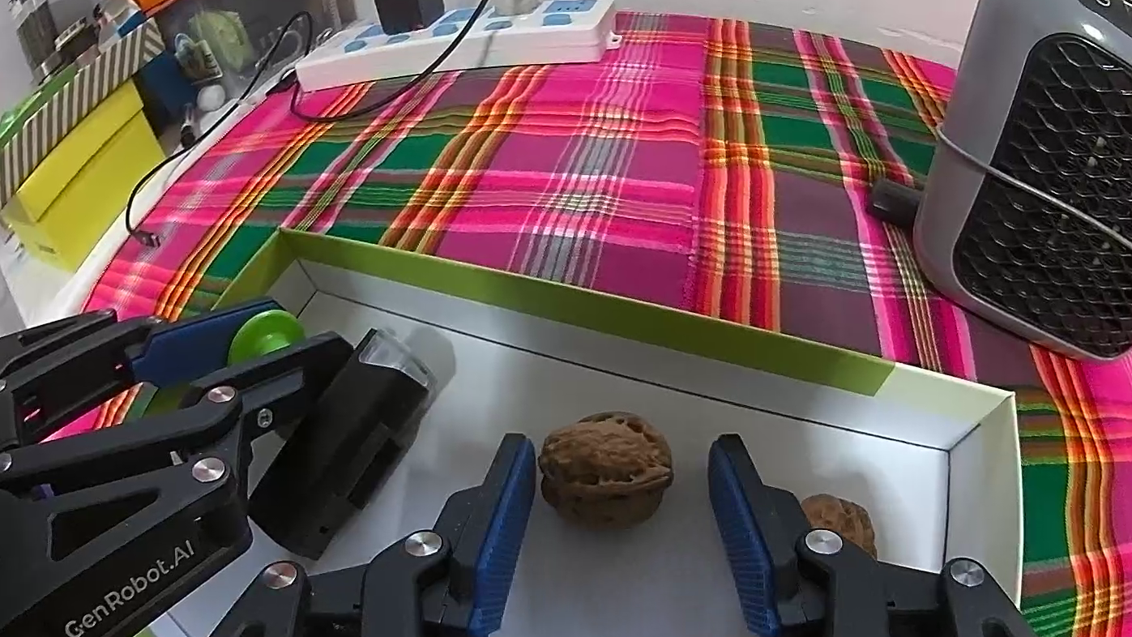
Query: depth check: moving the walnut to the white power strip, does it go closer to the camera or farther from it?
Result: farther
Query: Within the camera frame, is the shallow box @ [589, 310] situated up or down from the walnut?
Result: up
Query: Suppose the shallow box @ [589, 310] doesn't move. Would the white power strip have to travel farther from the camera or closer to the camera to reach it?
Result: closer
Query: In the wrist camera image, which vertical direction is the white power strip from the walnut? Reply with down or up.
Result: up
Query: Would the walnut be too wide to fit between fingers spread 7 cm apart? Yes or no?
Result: no
